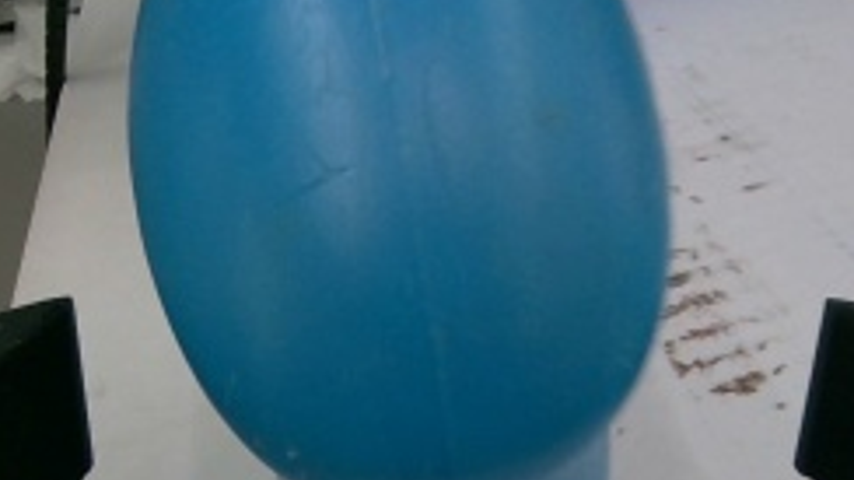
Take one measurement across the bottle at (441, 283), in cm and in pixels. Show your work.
True size ≈ 4.7 cm
Edges: (155, 283), (663, 283)
Size in the image = 663 - 155 = 508 px
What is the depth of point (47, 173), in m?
0.365
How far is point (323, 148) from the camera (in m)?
0.061
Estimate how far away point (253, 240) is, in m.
0.064
